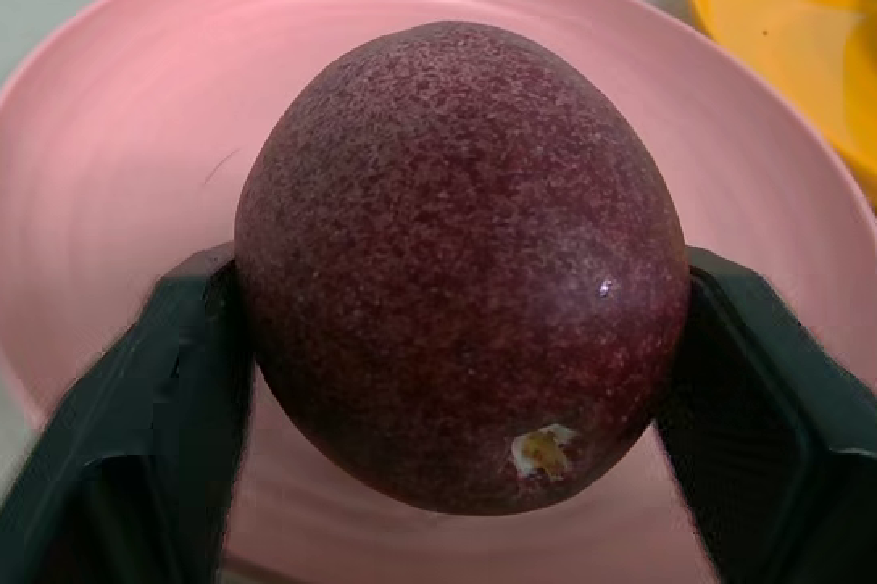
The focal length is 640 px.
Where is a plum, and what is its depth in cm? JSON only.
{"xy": [461, 249], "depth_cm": 6.8}
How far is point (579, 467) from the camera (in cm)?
7.0
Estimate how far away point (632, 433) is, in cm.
7.4
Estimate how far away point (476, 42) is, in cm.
8.4
